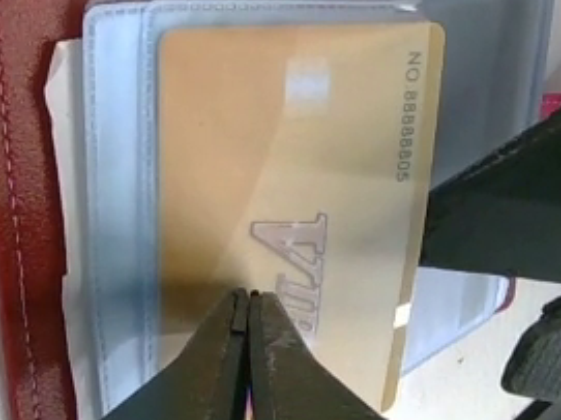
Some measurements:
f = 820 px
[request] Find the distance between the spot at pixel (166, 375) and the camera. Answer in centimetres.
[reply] 10.0 centimetres.
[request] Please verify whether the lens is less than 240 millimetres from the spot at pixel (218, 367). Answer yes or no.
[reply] Yes.
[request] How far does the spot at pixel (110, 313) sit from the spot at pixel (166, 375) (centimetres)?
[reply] 4.1 centimetres.
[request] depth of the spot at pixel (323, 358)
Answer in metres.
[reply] 0.160 metres.
